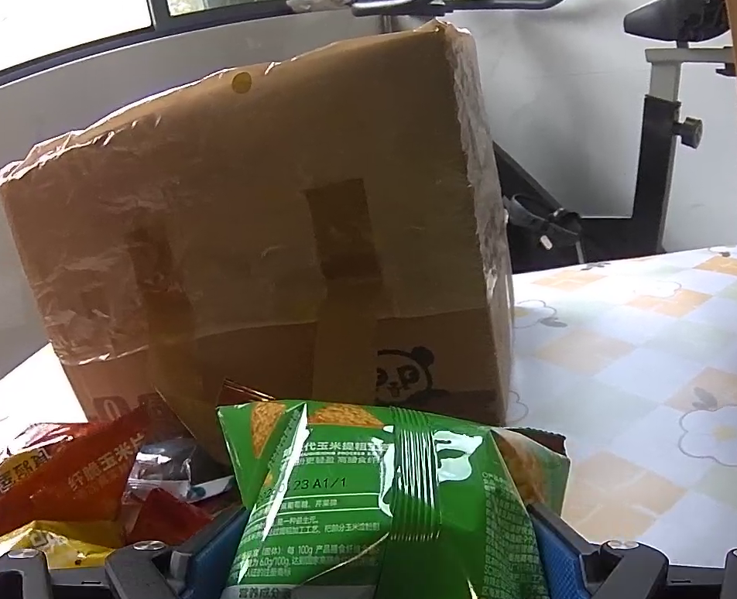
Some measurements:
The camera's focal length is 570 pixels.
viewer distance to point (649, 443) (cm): 27.7
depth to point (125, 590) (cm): 7.4
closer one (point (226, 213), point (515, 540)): point (515, 540)
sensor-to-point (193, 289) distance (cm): 31.1
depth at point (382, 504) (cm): 10.4
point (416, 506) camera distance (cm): 10.4
